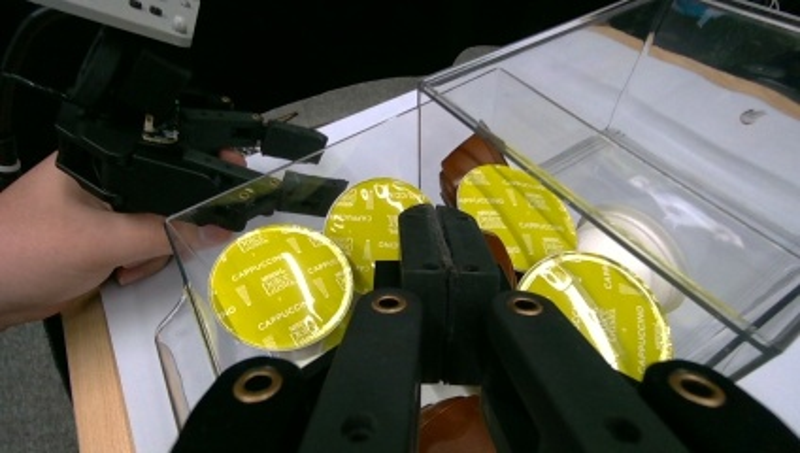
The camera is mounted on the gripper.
The image puts the yellow foil-topped coffee capsule at (282, 274) at a depth of 6in.
The real width of the yellow foil-topped coffee capsule at (282, 274) is roughly 2in.
